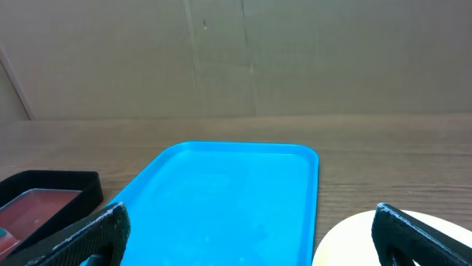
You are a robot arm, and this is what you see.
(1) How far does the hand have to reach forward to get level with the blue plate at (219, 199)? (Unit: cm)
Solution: Still 22.2 cm.
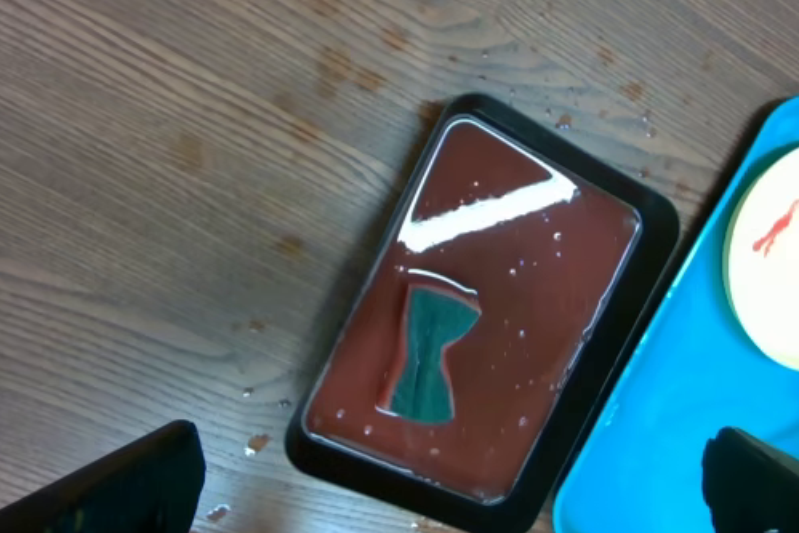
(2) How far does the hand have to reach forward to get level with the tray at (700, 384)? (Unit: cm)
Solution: Still 26.7 cm.
